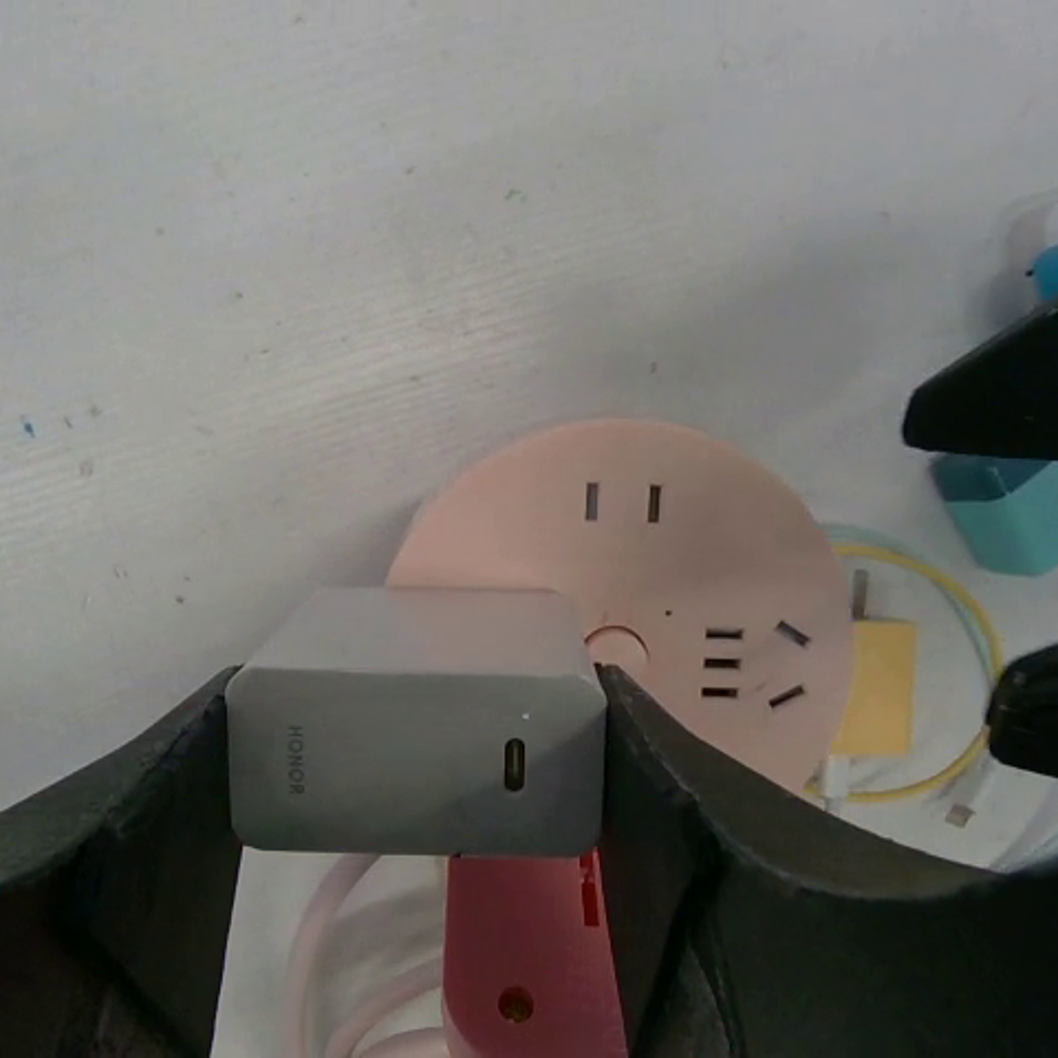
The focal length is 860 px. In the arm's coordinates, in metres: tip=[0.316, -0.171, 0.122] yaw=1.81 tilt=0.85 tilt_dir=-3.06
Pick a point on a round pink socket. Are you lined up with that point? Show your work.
Round pink socket: at (638, 530)
Where the gripper would land if it went straight down: (427, 677)
Error right in the picture ≈ 0.044 m
Error up in the picture ≈ 0.026 m
Picture right, in the arm's axes = (cos(yaw), sin(yaw)) = (cos(1.81), sin(1.81)) = (-0.237, 0.972)
Picture up, in the arm's axes = (-sin(yaw), cos(yaw)) = (-0.972, -0.237)
Move = error right × picture right + error up × picture up = 0.044 × (-0.237, 0.972) + 0.026 × (-0.972, -0.237) = (-0.036, 0.037) m
Goal = tip + move = (0.316, -0.171) + (-0.036, 0.037) = (0.280, -0.134) m
Distance to move = √((-0.036)² + 0.037²) = 0.052 m
Lined up (within 0.02 m)? 0.052 ≥ 0.02, so no
